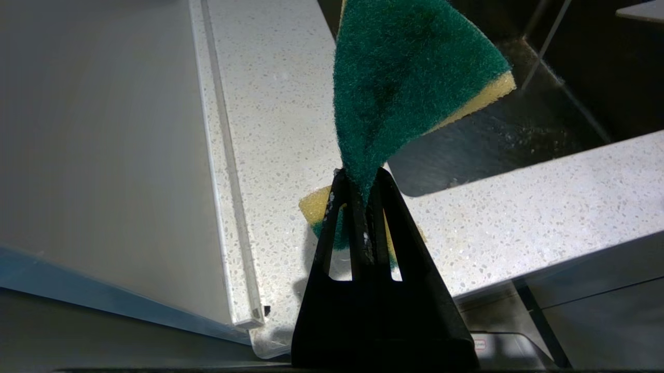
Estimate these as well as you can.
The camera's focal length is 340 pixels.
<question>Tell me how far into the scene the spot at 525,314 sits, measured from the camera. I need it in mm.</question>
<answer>946</answer>
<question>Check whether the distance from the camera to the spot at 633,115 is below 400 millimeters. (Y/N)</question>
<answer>N.</answer>
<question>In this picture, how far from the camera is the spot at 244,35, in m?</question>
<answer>0.465</answer>
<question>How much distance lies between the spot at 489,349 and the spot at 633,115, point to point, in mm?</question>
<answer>583</answer>
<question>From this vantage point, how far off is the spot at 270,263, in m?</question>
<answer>0.325</answer>
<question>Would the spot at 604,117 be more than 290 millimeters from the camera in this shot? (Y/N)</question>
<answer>Y.</answer>
